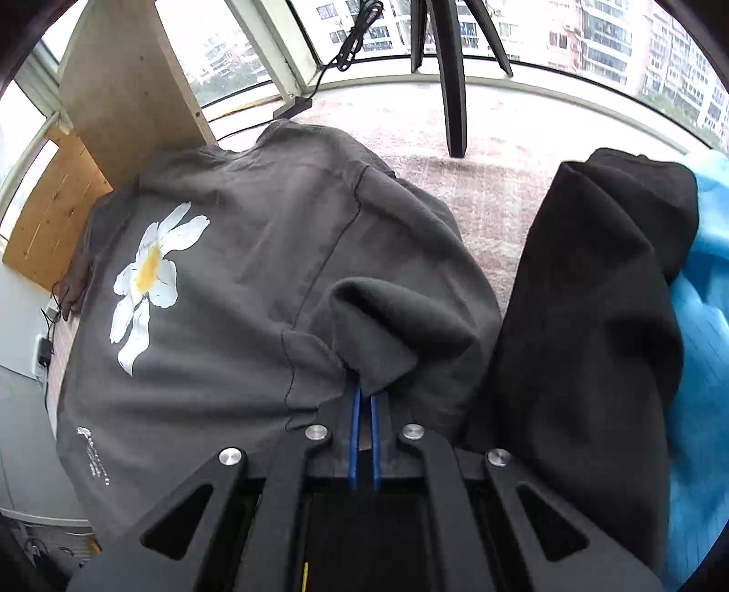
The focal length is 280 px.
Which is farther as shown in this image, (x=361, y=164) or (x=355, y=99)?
(x=355, y=99)

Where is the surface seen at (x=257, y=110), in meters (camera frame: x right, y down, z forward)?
(-0.172, -0.315, 0.353)

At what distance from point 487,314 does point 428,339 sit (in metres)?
0.04

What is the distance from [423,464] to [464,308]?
8.8 centimetres

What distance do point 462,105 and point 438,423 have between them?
21.3 cm

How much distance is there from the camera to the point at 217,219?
0.24m

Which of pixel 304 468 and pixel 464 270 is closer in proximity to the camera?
pixel 304 468

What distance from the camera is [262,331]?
175 mm

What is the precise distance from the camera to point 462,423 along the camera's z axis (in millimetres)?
119

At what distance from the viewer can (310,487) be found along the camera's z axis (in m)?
0.06

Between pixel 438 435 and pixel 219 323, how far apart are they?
17.7cm

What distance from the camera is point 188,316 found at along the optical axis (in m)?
0.21

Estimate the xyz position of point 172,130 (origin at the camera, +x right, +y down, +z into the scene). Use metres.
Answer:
(-0.276, -0.250, 0.276)

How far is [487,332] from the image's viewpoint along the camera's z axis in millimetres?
126

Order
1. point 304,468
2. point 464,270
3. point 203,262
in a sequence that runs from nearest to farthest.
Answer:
point 304,468, point 464,270, point 203,262

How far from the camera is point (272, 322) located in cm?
17.8

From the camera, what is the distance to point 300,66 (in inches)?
10.84
